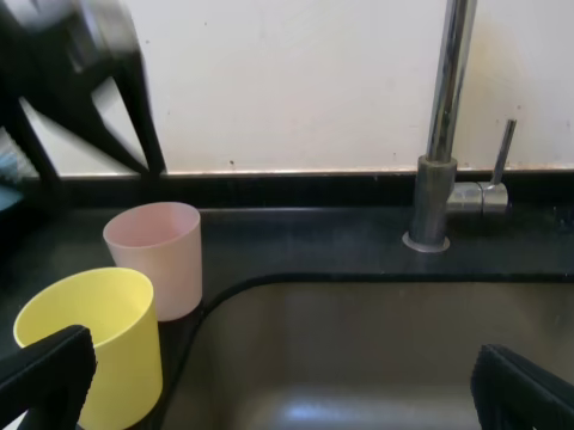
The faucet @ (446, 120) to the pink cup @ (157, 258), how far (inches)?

10.9

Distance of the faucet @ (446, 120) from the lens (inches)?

14.0

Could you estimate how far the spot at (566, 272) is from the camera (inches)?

14.4

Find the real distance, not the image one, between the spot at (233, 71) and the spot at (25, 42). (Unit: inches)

11.0

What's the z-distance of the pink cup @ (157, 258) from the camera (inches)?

11.7

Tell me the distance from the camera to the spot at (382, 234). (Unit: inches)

17.3

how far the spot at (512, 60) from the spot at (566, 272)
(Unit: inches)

9.3

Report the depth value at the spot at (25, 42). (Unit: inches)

7.5

